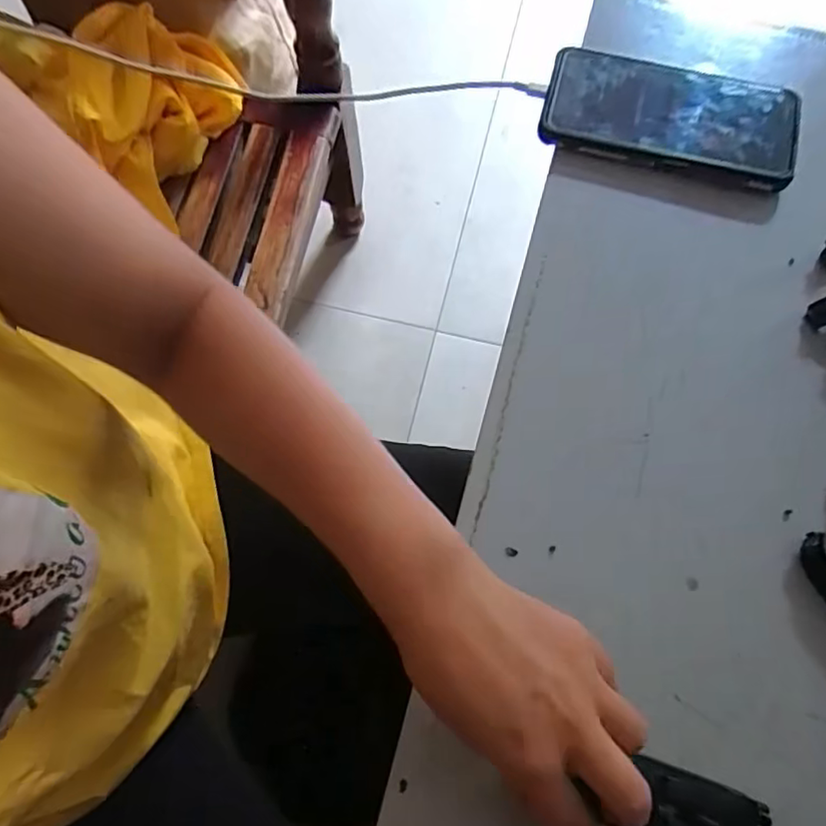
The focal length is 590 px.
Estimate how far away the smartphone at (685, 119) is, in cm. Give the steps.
Opposite edges: (545, 95), (797, 144)
Physical size across the view ≈ 17.1 cm
Apparent size = √((797 - 545)² + (144 - 95)²) = 257 px
Distance from the camera = focal length · physical size / apparent size = 590 · 17.1 / 257 = 39.3 cm
